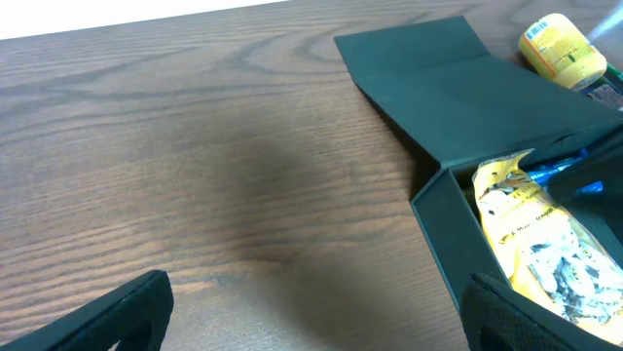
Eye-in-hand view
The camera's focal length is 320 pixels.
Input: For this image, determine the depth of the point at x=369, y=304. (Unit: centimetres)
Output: 28.6 cm.
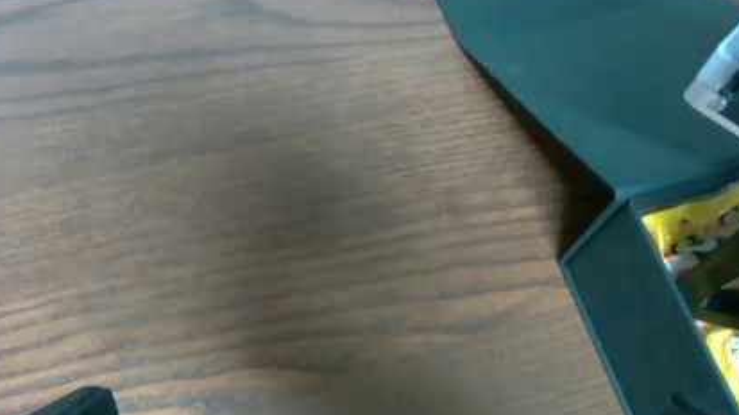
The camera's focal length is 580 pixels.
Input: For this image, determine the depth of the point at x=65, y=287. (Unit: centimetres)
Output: 30.7 cm.
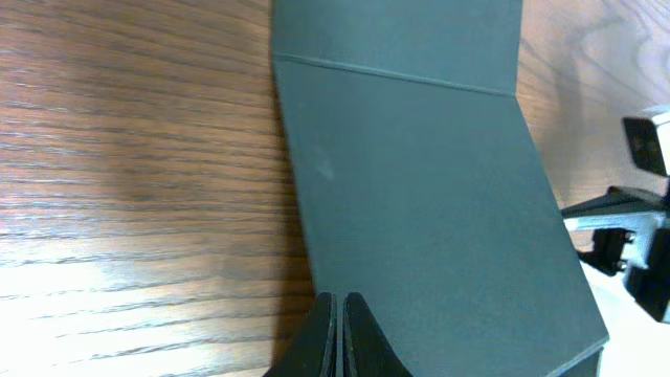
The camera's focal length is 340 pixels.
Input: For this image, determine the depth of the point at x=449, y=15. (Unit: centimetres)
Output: 23.0 cm.
